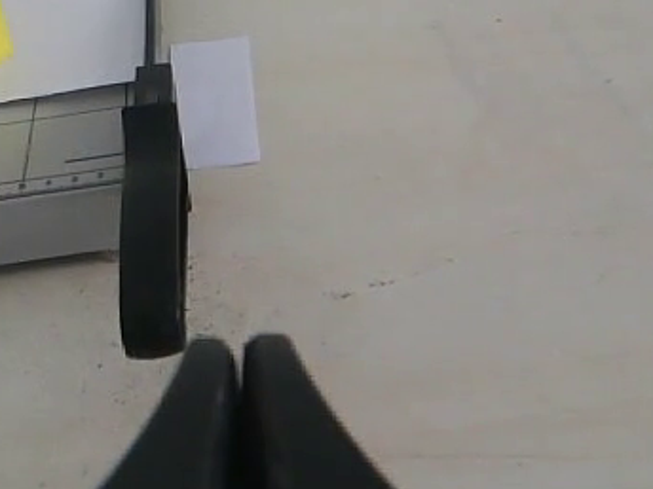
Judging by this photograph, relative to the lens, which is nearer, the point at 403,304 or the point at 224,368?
the point at 224,368

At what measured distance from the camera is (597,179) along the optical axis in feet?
1.300

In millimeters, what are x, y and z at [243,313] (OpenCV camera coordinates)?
(-31, 26, 352)

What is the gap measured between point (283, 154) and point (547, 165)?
11.3 centimetres

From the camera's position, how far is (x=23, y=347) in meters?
0.344

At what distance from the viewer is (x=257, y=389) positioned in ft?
0.334

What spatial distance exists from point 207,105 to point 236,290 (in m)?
0.128

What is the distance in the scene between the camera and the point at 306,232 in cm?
38.2

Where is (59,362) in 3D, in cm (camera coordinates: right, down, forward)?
(-9.7, 4.3, 33.8)

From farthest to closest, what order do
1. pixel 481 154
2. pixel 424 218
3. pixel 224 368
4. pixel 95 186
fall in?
pixel 481 154 → pixel 424 218 → pixel 95 186 → pixel 224 368

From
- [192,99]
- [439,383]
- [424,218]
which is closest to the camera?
[439,383]

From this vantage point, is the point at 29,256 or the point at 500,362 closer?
the point at 500,362

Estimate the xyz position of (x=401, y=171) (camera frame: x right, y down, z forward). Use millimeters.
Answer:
(32, -32, 407)

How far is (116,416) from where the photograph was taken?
1.052 feet

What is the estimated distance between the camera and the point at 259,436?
0.095 m

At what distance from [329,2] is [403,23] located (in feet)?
0.155

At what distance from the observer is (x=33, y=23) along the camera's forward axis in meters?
0.439

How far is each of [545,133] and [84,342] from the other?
0.713ft

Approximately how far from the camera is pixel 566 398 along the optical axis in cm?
32.0

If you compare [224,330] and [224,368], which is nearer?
[224,368]

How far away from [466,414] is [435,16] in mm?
254

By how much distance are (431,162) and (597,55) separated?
11.4 cm

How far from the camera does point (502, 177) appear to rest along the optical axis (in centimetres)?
40.0
